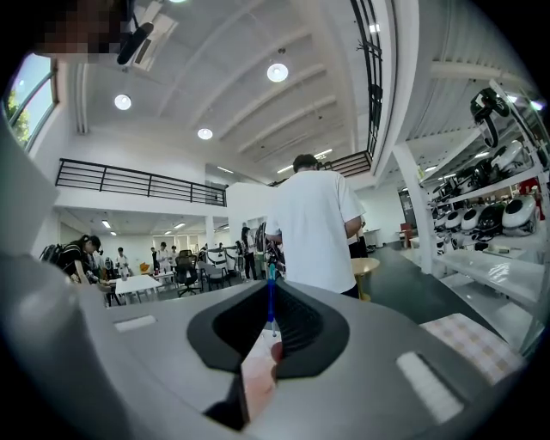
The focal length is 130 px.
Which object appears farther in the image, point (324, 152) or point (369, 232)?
point (324, 152)

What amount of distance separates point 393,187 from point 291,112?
5270 millimetres

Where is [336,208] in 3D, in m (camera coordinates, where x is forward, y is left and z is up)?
(0.650, -0.326, 0.052)

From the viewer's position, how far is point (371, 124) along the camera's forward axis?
8.825ft

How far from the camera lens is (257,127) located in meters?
5.204

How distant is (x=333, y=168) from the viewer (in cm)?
480.2

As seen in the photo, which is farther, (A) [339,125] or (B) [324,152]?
(B) [324,152]

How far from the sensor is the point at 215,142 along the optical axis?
554.0 cm

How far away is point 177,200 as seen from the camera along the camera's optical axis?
3764 millimetres

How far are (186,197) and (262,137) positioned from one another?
14.214 feet

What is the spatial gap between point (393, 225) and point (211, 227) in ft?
23.279

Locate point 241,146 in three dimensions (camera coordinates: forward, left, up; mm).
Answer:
(6156, 1779, 3750)

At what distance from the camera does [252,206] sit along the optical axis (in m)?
4.554

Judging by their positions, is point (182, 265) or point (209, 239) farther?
point (209, 239)

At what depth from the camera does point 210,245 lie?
14.235ft

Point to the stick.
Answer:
(270, 296)

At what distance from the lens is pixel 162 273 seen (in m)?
3.140

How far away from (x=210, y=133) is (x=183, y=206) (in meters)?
2.778
